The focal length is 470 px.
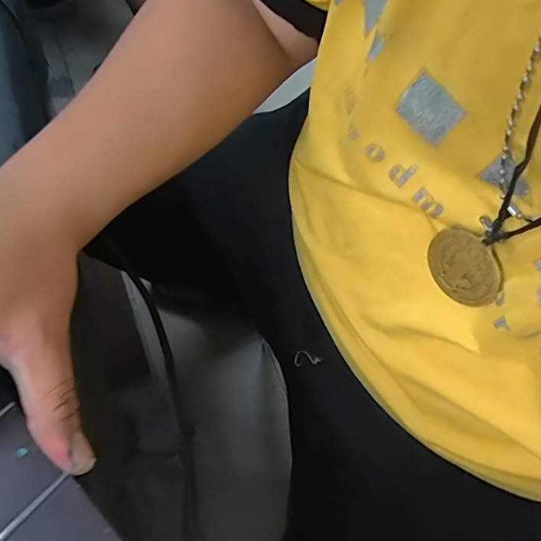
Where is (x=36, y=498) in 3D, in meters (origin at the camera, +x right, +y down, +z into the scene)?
(-0.103, 0.099, 0.206)

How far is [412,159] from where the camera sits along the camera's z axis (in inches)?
10.59

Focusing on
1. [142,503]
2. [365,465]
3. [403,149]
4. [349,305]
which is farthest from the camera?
[142,503]

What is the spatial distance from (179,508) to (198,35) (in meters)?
0.80

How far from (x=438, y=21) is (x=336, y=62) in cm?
7.6

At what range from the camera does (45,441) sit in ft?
0.68

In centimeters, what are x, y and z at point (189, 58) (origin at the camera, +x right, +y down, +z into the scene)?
(-5.2, -13.7, 29.1)

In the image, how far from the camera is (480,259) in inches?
10.40

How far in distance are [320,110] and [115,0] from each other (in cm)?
130.0

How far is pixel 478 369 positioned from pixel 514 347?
0.03 m

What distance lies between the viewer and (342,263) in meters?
0.35

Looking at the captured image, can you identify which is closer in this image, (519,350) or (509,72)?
(509,72)

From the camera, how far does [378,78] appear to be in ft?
0.82

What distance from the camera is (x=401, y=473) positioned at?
0.42 m

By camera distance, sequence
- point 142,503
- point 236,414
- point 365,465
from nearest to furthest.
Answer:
point 365,465, point 142,503, point 236,414

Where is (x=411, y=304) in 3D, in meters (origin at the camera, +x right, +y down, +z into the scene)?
(0.085, 0.019, 0.309)

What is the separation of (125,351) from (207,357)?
0.17 m

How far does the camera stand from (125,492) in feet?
2.77

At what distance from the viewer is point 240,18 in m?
0.31

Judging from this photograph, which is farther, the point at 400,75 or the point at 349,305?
the point at 349,305

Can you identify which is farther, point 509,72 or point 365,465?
point 365,465

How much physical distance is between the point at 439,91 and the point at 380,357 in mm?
181

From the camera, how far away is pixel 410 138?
0.26m
